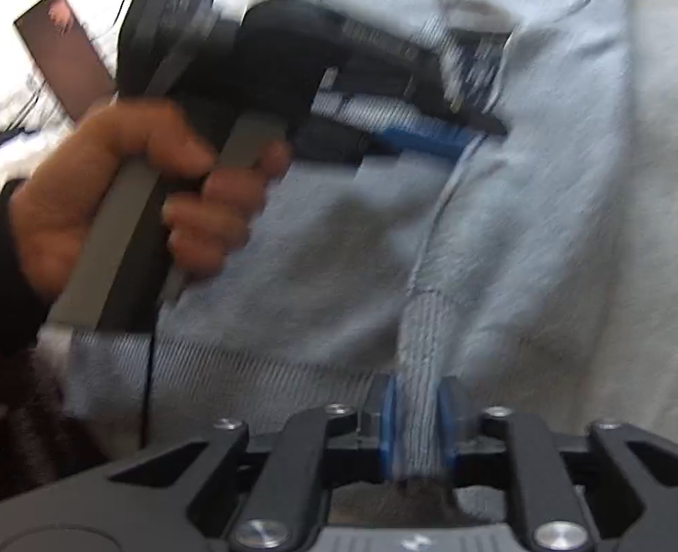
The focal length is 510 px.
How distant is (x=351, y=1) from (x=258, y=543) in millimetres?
542

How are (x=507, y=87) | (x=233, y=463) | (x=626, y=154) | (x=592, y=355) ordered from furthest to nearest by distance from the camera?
(x=507, y=87) → (x=626, y=154) → (x=592, y=355) → (x=233, y=463)

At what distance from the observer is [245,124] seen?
22.0cm

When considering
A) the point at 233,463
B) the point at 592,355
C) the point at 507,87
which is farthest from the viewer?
the point at 507,87

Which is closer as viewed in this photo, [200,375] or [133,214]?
[133,214]

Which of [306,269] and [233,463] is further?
[306,269]

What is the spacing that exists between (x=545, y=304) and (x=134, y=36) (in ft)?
0.657

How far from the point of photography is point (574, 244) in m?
0.212

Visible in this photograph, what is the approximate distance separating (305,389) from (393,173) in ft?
0.459

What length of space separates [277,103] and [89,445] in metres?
0.233

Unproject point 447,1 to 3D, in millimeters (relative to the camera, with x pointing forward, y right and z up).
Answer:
(415, 93, 254)

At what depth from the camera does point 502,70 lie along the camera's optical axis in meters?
0.313

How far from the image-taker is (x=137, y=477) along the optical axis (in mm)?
75

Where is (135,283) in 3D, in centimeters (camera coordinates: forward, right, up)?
(19.4, -8.2, -0.3)

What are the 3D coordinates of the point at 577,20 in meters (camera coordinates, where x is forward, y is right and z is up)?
(0.325, 0.178, 0.199)

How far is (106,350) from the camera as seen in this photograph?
30.6cm

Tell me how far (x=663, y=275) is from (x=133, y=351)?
0.295 m

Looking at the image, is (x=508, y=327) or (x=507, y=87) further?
(x=507, y=87)

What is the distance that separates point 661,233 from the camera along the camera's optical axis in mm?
209

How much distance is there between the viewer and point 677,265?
19.6 cm

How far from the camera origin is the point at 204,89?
203 millimetres

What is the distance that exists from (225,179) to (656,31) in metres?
0.334

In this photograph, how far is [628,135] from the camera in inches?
9.70
